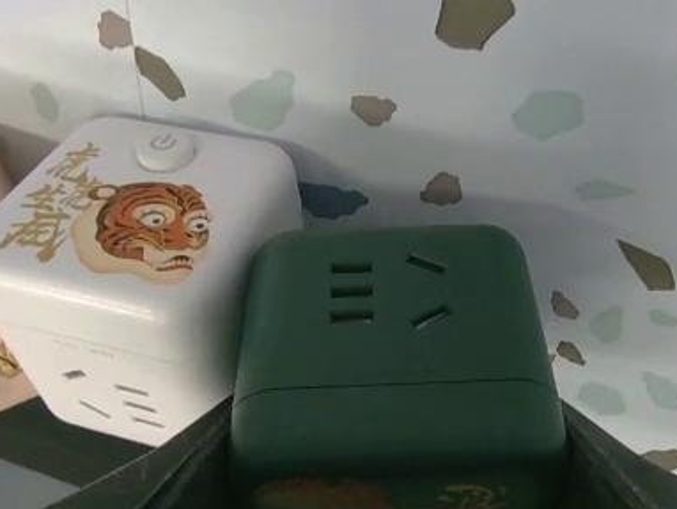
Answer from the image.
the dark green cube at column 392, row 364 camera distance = 118 millimetres
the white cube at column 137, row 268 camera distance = 141 millimetres
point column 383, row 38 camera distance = 142 millimetres
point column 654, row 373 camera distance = 177 millimetres
